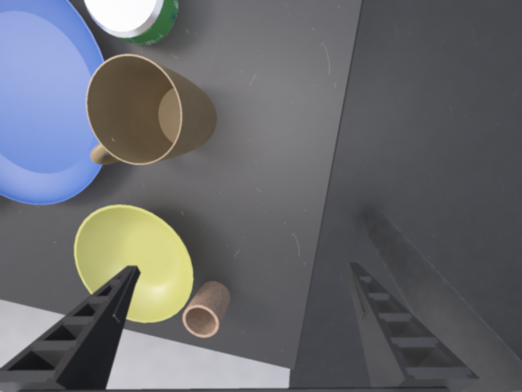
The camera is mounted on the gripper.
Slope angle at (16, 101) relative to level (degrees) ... 0°
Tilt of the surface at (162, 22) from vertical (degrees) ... 0°
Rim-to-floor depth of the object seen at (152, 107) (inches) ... 3.6 inches
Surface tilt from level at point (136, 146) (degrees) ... 88°
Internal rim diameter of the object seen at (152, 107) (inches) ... 3.0 inches
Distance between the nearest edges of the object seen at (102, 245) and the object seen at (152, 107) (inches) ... 1.9 inches
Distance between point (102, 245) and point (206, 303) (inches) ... 6.3 inches
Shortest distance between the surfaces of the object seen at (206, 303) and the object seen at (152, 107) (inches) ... 6.5 inches
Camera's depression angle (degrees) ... 73°
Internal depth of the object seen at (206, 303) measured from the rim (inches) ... 1.7 inches
